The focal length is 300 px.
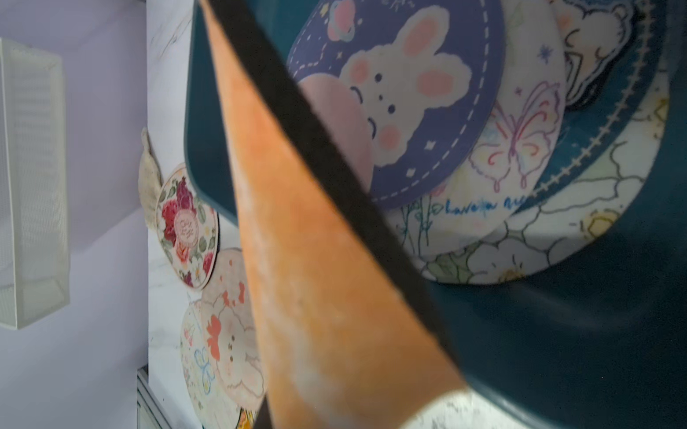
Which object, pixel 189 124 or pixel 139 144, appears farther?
pixel 139 144

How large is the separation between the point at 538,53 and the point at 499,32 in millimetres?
21

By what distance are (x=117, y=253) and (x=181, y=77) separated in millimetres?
355

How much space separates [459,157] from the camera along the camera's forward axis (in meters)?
0.176

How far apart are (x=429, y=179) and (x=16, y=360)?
71.1cm

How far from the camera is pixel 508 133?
163 millimetres

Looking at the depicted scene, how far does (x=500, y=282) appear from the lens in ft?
0.597

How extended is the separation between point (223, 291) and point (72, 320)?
377mm

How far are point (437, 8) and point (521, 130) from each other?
80 mm

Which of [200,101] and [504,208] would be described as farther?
[200,101]

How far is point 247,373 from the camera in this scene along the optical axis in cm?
36.3

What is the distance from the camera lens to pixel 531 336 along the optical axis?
0.522ft

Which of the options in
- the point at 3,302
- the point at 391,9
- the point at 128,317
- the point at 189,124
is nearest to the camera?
the point at 391,9

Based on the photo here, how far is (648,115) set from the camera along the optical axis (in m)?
0.145

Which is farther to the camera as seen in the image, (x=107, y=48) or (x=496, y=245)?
(x=107, y=48)

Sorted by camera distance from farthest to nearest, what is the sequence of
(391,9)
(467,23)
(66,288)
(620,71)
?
(66,288), (391,9), (467,23), (620,71)

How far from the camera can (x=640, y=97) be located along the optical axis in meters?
0.142

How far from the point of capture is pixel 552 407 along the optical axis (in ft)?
0.414

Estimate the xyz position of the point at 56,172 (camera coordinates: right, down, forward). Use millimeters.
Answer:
(-395, -53, 363)

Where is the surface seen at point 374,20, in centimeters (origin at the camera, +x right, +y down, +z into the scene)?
(2.0, -12.0, 19.3)

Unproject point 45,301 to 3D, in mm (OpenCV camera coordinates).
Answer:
(-414, 113, 376)

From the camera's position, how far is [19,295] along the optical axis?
0.323 metres
